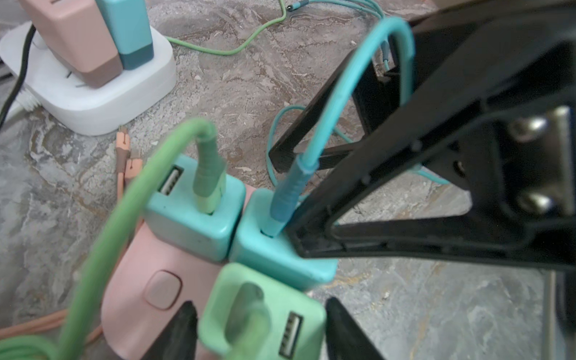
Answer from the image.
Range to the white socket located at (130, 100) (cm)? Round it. roughly 17 centimeters
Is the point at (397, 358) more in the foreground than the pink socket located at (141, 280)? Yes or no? no
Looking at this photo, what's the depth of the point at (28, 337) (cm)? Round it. roughly 11 centimeters
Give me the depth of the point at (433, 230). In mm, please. roughly 87 millimeters
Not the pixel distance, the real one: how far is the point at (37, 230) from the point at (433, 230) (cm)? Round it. roughly 21 centimeters
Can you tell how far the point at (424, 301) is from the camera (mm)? roughly 185 millimeters
